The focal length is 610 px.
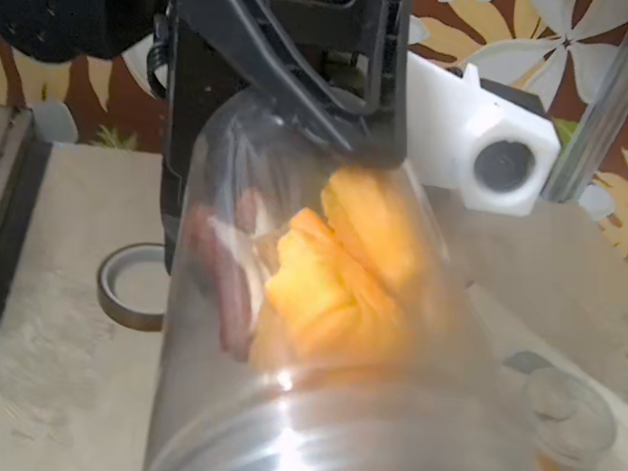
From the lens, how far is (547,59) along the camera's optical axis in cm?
78.1

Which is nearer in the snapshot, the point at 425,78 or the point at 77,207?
the point at 425,78

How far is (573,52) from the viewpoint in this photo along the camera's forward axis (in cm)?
78.2

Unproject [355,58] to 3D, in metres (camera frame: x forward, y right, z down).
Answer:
(0.178, 0.013, -0.048)

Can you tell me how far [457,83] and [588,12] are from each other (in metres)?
0.64

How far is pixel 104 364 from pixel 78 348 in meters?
0.02

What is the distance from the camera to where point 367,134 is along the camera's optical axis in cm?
13.1

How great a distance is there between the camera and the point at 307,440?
0.08 m

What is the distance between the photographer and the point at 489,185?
22.8 cm

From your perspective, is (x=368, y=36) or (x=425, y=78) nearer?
(x=368, y=36)

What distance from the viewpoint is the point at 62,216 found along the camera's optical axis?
59.7 cm

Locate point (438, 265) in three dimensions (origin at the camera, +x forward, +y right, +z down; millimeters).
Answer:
(112, 24, 5)

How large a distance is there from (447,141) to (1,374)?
38.2 cm

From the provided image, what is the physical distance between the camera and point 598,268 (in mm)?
743

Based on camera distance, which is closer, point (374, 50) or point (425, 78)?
point (374, 50)

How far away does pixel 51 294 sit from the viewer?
0.52 metres

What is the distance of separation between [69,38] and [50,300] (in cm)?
30.2

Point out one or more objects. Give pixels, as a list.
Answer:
- cookies [336, 277]
